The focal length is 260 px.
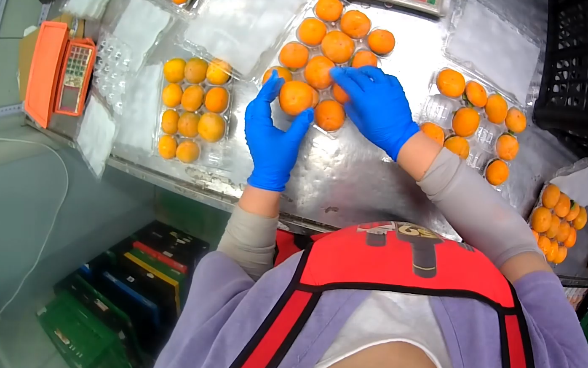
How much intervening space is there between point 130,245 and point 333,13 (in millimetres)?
1491

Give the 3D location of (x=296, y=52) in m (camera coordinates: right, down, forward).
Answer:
(0.002, -0.219, 0.397)

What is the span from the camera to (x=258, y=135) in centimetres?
35.0

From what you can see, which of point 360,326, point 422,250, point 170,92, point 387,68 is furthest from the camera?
point 170,92

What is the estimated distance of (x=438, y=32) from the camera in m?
0.371

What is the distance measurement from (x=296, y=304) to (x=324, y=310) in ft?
0.079

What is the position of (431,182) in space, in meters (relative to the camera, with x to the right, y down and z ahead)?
(0.184, -0.001, 0.315)

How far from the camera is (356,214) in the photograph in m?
0.473

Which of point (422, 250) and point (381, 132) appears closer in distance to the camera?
point (422, 250)

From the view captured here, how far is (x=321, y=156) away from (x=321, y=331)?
1.112 feet

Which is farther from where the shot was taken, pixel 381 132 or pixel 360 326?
pixel 381 132

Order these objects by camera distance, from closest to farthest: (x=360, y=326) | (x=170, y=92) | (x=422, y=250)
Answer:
(x=360, y=326)
(x=422, y=250)
(x=170, y=92)

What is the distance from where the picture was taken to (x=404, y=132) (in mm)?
335

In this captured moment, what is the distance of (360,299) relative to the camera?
0.202m

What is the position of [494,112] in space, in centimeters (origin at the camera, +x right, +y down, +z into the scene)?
(33.9, -12.0, 33.0)

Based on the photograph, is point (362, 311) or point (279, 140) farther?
point (279, 140)

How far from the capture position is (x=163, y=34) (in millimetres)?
444

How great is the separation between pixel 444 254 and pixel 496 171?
0.265m

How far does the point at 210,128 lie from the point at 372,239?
1.076 ft

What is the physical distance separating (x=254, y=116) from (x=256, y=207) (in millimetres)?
128

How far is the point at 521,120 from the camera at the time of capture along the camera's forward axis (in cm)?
32.6

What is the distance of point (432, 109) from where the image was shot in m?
0.402

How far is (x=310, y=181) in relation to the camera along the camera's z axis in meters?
0.488
